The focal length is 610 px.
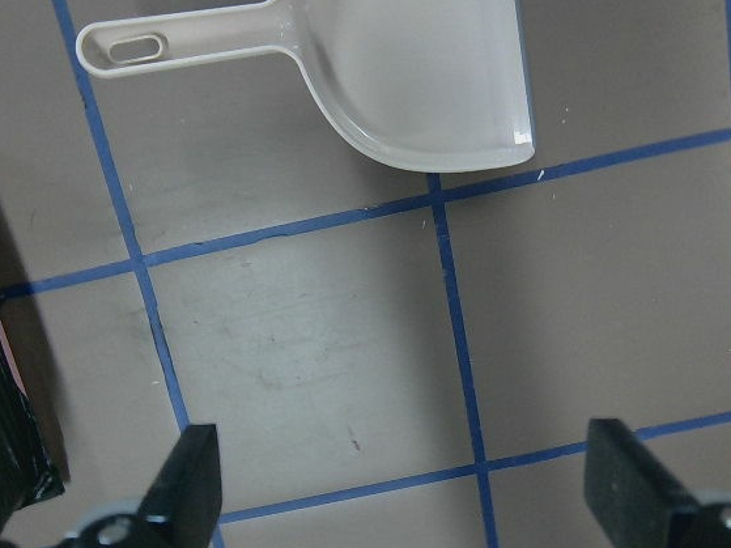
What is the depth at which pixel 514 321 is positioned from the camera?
0.500m

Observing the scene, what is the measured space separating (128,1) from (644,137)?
1.292ft

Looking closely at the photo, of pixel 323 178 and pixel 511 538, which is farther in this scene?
pixel 511 538

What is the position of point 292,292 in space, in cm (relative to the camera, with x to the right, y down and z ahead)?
(-5.8, 1.5, 48.6)

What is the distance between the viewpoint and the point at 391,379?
0.506 metres

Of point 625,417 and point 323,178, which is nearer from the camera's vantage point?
point 323,178

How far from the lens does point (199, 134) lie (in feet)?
1.498

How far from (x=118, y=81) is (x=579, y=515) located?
20.59 inches

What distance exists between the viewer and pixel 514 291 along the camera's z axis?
0.494m

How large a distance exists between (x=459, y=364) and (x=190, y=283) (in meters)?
0.228

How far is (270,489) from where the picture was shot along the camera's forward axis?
52.4 cm

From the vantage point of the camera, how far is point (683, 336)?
509 mm

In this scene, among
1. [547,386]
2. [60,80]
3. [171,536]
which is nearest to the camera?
[171,536]

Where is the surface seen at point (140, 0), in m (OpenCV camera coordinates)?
(-0.160, -0.195, 0.435)

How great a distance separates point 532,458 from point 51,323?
414 mm

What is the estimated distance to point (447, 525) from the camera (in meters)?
0.539

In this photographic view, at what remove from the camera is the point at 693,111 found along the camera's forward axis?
46.8 cm

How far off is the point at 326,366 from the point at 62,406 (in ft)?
0.721

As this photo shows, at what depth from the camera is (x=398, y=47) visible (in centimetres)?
44.6

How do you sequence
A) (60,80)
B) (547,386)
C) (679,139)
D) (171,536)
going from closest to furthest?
(171,536), (60,80), (679,139), (547,386)

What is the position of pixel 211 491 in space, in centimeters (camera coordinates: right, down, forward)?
(-3.4, 4.8, 13.4)

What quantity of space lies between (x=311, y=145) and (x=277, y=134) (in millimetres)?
27

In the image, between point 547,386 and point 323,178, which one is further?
point 547,386
